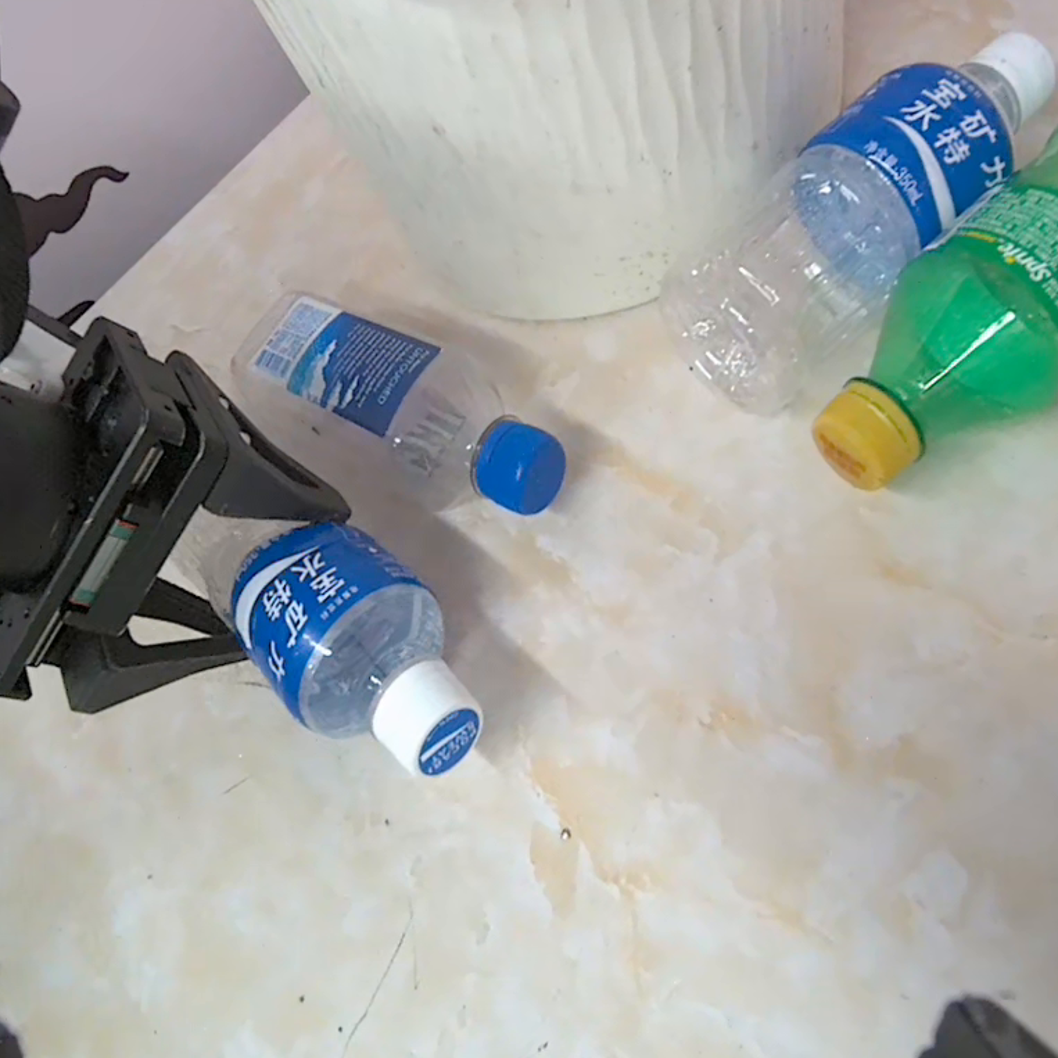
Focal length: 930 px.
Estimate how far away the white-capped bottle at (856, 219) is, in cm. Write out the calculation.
Physical span ~ 16.8 cm
Edge pixels: (698, 375), (1037, 42)
Span in pixels = sqrt((1037 - 698)**2 + (375 - 42)**2) = 475 px
Depth = focal length * physical span / span in pixels = 930 * 16.8 / 475 = 32.9 cm
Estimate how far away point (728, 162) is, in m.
0.36
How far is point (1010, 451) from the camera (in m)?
0.32
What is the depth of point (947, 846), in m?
0.27
